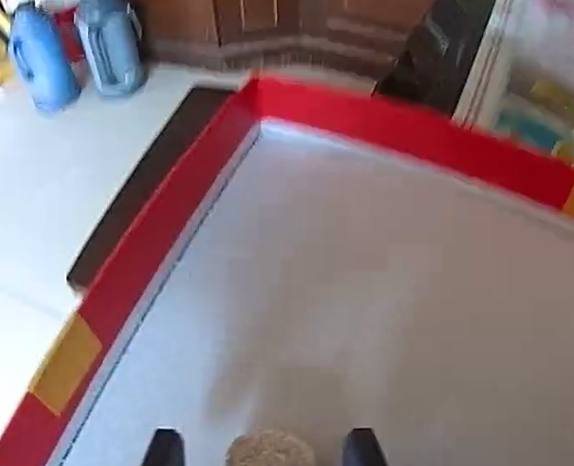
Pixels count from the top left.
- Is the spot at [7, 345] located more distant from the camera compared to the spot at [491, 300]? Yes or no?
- Yes.
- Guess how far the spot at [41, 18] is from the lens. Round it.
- 125 cm.
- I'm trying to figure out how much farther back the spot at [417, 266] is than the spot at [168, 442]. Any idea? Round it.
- 7 cm.
